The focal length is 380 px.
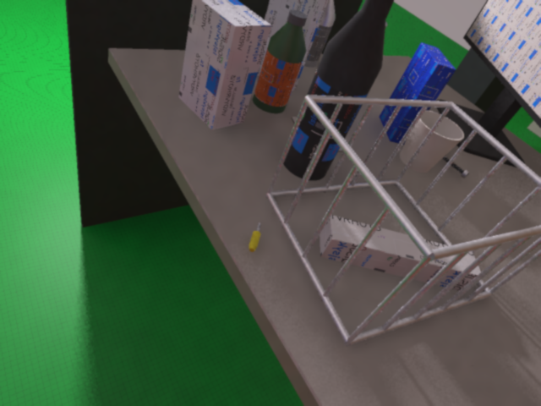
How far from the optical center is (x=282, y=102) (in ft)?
2.246

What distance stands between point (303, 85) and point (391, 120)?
1.138 ft

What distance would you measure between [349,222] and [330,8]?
1.795 feet

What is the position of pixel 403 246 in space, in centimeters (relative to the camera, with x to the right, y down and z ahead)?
(16.9, 5.5, 48.4)

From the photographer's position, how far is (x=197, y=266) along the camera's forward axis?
54.75 inches

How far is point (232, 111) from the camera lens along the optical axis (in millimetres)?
603

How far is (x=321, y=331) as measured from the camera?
0.407 metres

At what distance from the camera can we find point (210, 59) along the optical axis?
0.549 metres

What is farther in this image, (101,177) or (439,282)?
(101,177)

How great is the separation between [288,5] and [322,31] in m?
0.179

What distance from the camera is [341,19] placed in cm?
129.5

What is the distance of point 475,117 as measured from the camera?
3.113 feet

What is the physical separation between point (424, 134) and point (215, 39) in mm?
376

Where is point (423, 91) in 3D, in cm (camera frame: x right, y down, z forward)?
(27.2, -19.7, 67.5)

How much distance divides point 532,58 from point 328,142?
1.830 ft

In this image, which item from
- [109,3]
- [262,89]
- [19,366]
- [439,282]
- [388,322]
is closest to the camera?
[388,322]

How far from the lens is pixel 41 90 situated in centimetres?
182.6

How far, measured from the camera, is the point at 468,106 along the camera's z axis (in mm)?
1014

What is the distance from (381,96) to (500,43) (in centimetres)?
30.1

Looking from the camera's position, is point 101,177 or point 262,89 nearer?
point 262,89

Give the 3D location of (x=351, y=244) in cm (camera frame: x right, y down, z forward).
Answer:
(9.8, 5.1, 46.1)

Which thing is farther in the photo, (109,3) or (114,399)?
(114,399)

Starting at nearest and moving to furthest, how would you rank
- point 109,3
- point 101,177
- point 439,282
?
point 439,282 < point 109,3 < point 101,177
